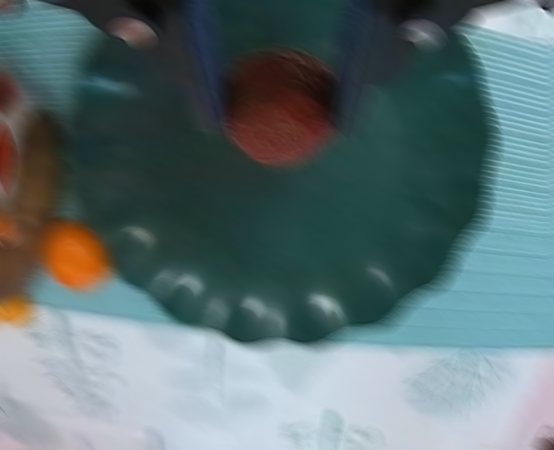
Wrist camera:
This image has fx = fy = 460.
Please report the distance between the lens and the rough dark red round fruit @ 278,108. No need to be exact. Approx. 5 inches
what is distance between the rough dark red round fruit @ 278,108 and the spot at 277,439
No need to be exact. Approx. 14 inches
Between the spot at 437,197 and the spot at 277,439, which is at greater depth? The spot at 277,439
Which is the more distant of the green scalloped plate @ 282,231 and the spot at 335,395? The spot at 335,395
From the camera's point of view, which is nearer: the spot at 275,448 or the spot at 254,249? The spot at 254,249
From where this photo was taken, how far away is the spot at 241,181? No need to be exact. Approx. 11 inches
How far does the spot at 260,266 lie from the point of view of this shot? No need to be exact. Approx. 11 inches
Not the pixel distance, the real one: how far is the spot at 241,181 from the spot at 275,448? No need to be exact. Approx. 10 inches
